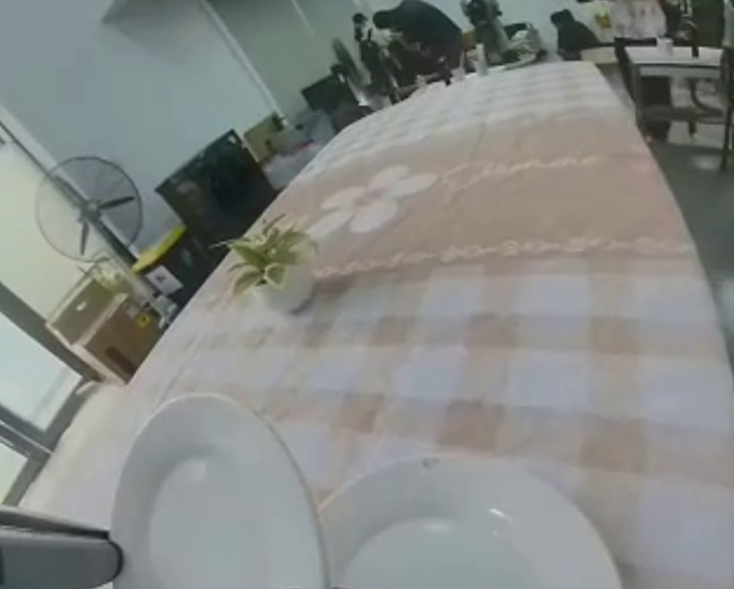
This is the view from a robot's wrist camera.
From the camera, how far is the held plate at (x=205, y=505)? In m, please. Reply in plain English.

Looks like 0.119 m.

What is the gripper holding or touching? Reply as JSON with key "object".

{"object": "white plate"}

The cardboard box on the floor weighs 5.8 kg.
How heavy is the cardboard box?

5.8 kg

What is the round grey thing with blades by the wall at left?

It is a large fan.

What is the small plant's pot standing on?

The pot is standing on a checked cloth that covers the table.

